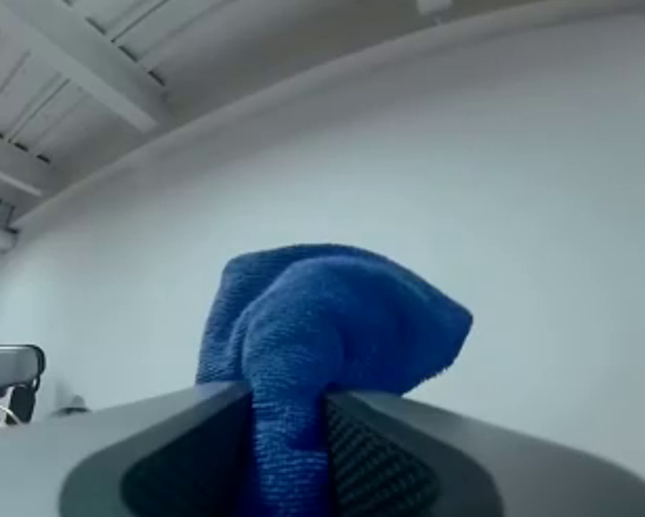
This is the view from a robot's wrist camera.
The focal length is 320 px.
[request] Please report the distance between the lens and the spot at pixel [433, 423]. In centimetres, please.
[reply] approx. 7.7 cm
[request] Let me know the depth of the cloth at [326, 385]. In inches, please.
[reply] approx. 4.2 in
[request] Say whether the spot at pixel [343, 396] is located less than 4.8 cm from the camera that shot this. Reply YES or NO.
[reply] NO
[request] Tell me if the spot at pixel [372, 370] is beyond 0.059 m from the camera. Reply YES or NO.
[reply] YES
